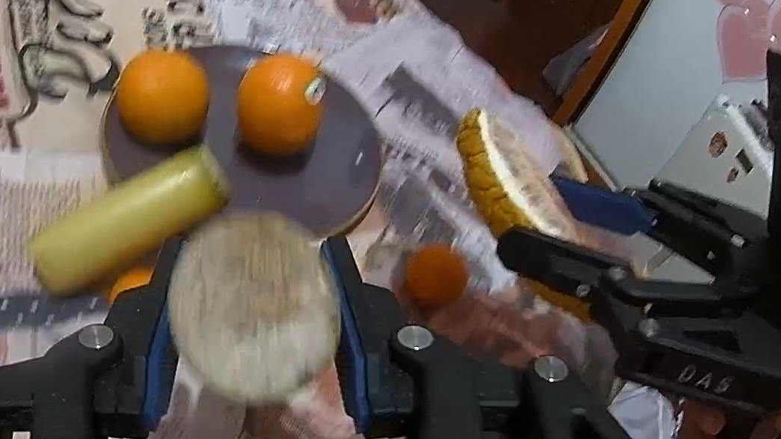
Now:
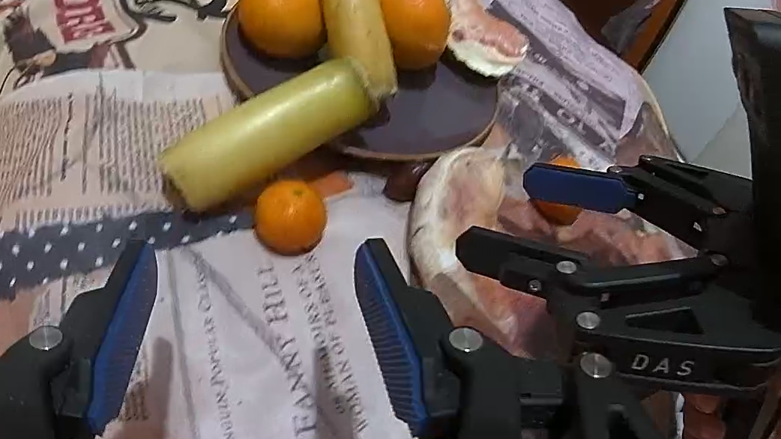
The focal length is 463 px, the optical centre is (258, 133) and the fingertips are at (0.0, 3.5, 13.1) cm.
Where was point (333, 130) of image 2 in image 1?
[184, 222]
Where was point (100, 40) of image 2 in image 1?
out of view
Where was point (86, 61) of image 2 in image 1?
out of view
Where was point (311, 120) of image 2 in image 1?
[162, 213]
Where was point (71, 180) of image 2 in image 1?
out of view
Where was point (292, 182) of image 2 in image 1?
[142, 272]
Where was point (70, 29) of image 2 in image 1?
out of view
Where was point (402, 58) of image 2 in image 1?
[261, 147]
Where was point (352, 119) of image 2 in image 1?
[201, 211]
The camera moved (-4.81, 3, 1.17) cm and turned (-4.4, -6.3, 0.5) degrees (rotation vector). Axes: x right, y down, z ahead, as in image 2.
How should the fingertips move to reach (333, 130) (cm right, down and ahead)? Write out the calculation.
Match in image 1: (184, 222)
Lens distortion: small
Corrected for the turn = (184, 222) rotated by (4.4, 6.3, -0.5) degrees = (237, 185)
Disparity in x = 237 - 333 = -96 px
Pixels from centre = 237 - 258 = -21 px
Depth = (focal length * move right - pixels from centre * move ahead) / disparity = (463 * (-4.81) - (-21) * 1.17) / (-96) = (-2227.03 - (-24.57)) / (-96) = -2202.46 / (-96) = 22.9 cm
Right of the camera = (x - centre x) * depth / focal length = (333 - 258) * 22.9 / 463 = 3.7 cm
Down from the camera = (y - centre y) * depth / focal length = (130 - 133) * 22.9 / 463 = -0.1 cm
From the fingertips = (right, down, depth) - fingertips = (3.7, -0.1, 22.9) - (0.0, 3.5, 13.1) = (3.7, -3.6, 9.8) cm
If I closed now, would that point be between the fingertips? no
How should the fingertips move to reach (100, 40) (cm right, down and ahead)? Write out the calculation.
Match in image 1: out of view, so can't triangulate
Depth ~ 29.2 cm
Right of the camera ~ -10.6 cm
Down from the camera ~ -6.2 cm
From the fingertips = (right, down, depth) - fingertips = (-10.6, -6.2, 29.2) - (0.0, 3.5, 13.1) = (-10.6, -9.7, 16.1) cm
If I closed now, would that point be between the fingertips? no
